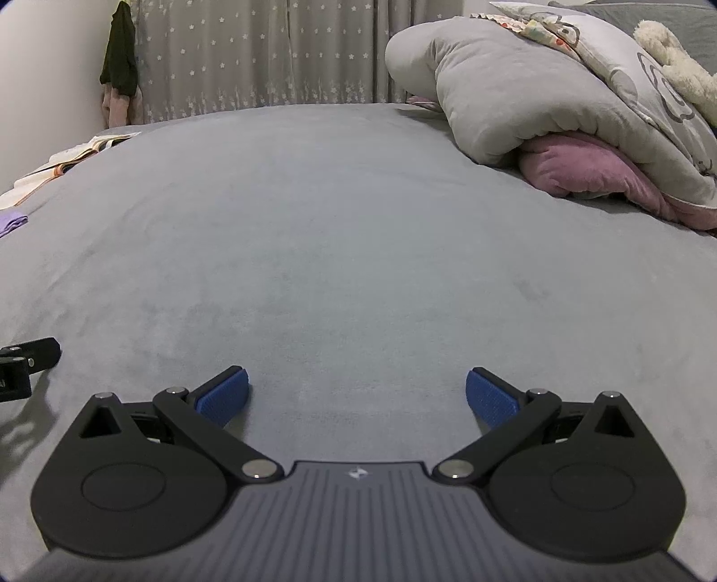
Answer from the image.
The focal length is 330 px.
Prompt: Farther one, pixel x=430, y=332 or the duvet at pixel x=516, y=94?
Response: the duvet at pixel x=516, y=94

Prompt: Depth estimate for pixel x=630, y=214, please. Report lengths in cm.
Response: 34.2 cm

Prompt: Give me the depth of pixel x=209, y=285. Report lengths in cm.
Response: 20.0 cm

Prompt: Compared with pixel x=600, y=352, is pixel x=421, y=74 farther from the camera?
Response: yes

Prompt: What's the camera's distance to pixel x=283, y=364, in cm?
Response: 15.1 cm

Prompt: Let me check the distance from the duvet at pixel x=516, y=94 to pixel x=600, y=352. Report lengths in cm.
Response: 33.7 cm

